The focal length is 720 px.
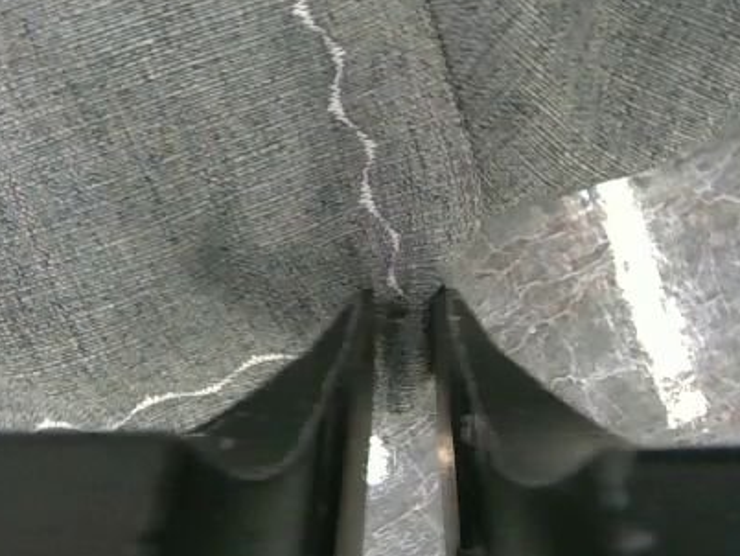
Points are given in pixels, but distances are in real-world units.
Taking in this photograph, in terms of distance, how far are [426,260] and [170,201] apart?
2.01 inches

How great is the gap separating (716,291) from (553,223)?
3.9 cm

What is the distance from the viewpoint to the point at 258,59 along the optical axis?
0.438ft

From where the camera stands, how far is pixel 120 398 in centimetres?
15.4

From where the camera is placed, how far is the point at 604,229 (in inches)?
5.86

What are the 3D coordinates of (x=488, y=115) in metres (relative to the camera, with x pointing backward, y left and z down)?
(-0.134, -0.023, -0.031)

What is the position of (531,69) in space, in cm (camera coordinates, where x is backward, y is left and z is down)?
(-13.0, -3.0, -3.9)

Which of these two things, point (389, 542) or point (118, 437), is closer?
point (118, 437)

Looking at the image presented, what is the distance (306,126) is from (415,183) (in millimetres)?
23

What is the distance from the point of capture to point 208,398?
0.157 m

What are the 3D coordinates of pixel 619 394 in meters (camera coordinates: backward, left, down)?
(-0.160, -0.056, 0.026)

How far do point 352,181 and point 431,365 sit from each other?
4.4cm

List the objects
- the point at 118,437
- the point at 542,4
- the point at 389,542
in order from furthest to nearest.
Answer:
the point at 389,542, the point at 542,4, the point at 118,437

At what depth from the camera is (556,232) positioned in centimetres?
14.9

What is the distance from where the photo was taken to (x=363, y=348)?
11.9 cm

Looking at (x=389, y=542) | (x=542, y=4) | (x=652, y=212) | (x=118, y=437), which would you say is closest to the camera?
(x=118, y=437)

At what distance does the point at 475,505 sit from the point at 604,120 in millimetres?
100

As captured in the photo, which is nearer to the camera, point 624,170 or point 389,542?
point 624,170

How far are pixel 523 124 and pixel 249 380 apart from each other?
0.077 m

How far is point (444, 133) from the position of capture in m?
0.135

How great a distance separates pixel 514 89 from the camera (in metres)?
0.131

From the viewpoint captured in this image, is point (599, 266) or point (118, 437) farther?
point (599, 266)

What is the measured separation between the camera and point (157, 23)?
131 mm
